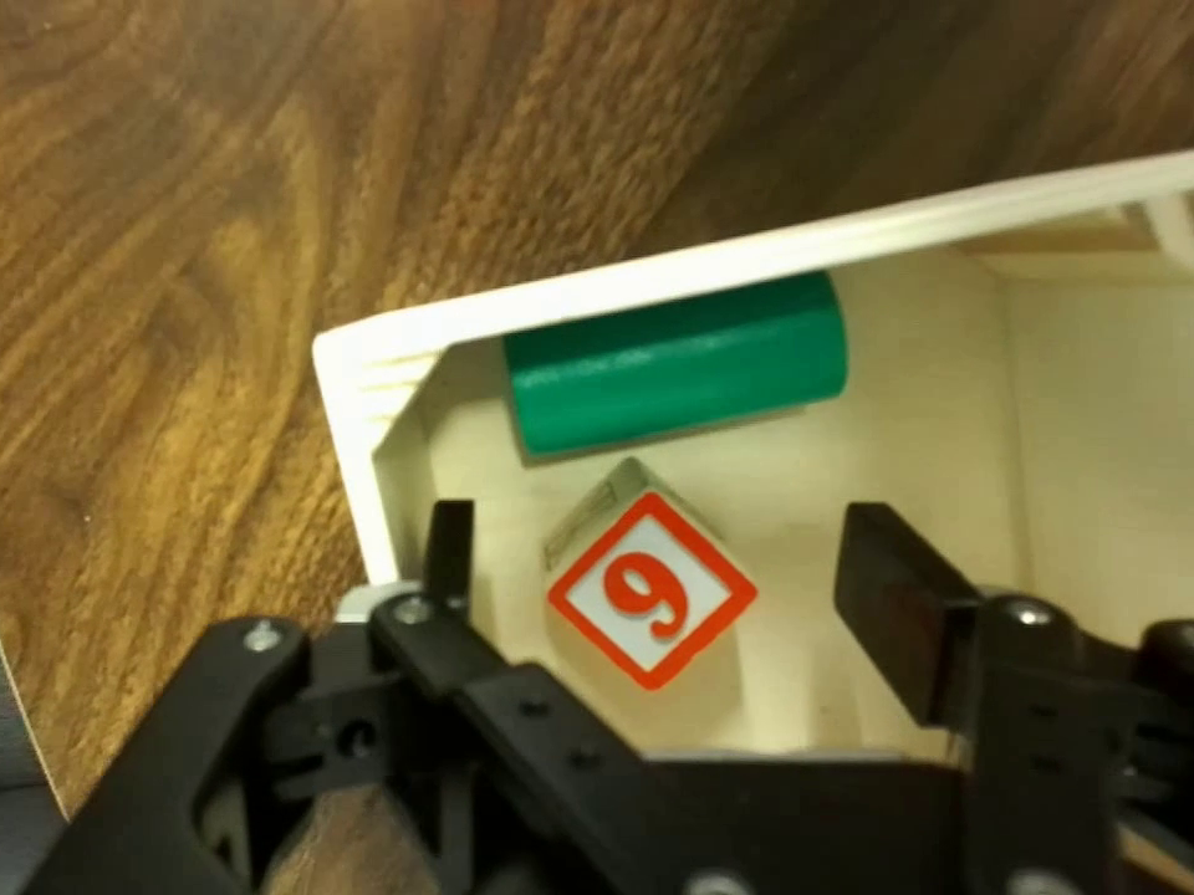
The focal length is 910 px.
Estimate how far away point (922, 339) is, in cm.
19.0
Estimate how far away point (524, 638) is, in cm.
20.8
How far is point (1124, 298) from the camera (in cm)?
15.4
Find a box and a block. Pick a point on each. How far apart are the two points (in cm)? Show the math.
Box: pixel (1036, 420), depth ~ 18.6 cm
Block: pixel (649, 588), depth ~ 17.3 cm
Difference across the image ~ 8.7 cm
Depth difference = 18.6 - 17.3 = 1.3 cm
Distance = sqrt(difference across the image**2 + depth difference**2) = sqrt(8.7**2 + 1.3**2) = 8.8 cm
